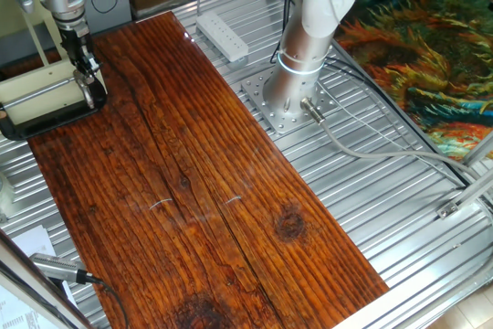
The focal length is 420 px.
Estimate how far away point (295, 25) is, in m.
1.00
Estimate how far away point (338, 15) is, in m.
0.95
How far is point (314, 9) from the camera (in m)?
0.92
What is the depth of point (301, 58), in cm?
106.0
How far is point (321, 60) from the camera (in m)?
1.09
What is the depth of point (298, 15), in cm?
97.4
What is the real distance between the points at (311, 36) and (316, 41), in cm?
2.3
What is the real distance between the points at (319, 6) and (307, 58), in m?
0.16
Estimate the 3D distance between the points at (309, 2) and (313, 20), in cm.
5.2
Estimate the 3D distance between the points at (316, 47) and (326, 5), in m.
0.13
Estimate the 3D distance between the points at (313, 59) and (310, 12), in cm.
16.2
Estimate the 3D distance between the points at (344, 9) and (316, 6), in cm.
7.4
